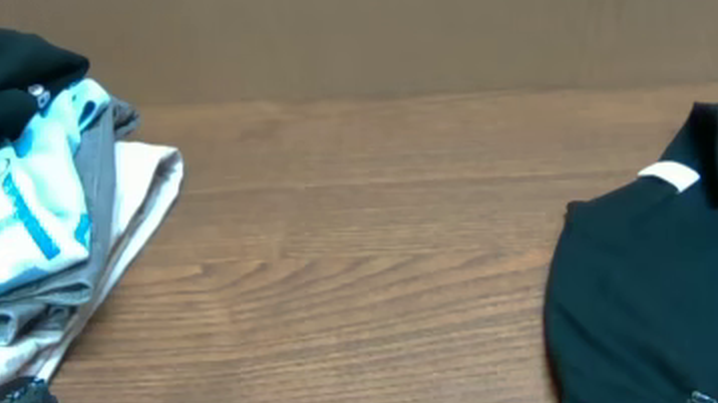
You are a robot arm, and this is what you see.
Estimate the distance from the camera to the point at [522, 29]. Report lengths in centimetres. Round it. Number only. 58
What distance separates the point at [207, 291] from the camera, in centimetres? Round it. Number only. 38
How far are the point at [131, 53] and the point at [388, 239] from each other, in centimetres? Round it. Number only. 32
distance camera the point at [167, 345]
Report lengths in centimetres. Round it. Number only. 35
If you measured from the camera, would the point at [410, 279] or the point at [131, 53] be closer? point at [410, 279]
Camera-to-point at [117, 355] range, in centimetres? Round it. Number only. 34
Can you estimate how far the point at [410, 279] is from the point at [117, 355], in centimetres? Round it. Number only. 16
